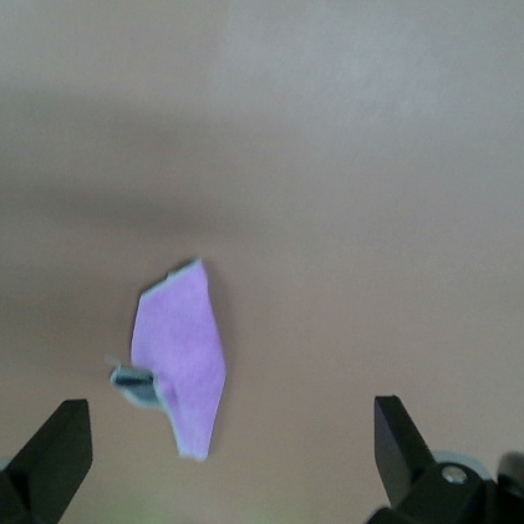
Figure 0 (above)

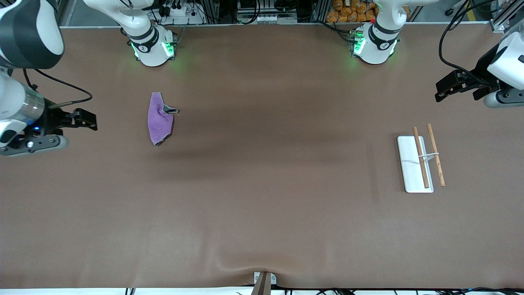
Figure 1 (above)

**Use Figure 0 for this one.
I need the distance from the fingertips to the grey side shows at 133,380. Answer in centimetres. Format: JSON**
{"value_cm": 44.6}

